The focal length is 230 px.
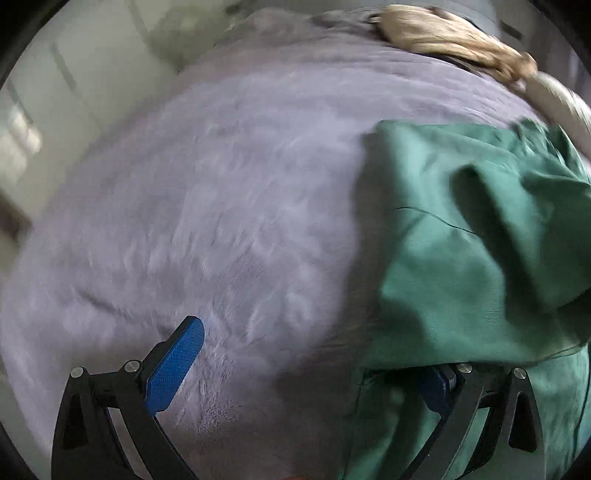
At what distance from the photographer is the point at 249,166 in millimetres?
183

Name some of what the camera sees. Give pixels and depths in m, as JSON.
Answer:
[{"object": "shirt", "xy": [461, 258], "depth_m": 0.092}]

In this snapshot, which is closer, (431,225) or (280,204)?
(431,225)

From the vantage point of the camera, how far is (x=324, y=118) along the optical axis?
20.9 centimetres

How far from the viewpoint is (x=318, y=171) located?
176mm

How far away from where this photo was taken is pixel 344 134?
0.195m

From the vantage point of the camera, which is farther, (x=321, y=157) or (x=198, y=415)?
(x=321, y=157)

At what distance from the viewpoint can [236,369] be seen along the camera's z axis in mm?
114

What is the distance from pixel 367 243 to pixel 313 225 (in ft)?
0.124

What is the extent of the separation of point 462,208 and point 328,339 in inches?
4.64

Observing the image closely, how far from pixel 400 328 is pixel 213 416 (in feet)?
0.364

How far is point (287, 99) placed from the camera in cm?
23.6

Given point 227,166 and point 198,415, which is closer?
point 198,415

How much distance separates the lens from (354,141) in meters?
0.189

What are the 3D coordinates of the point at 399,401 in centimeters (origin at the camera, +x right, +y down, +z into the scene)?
(4.9, 7.2, 8.3)

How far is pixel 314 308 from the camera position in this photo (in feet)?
0.413

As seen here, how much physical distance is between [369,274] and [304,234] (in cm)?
4.9

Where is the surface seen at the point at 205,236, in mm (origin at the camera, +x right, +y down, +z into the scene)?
(-64, -10, 153)
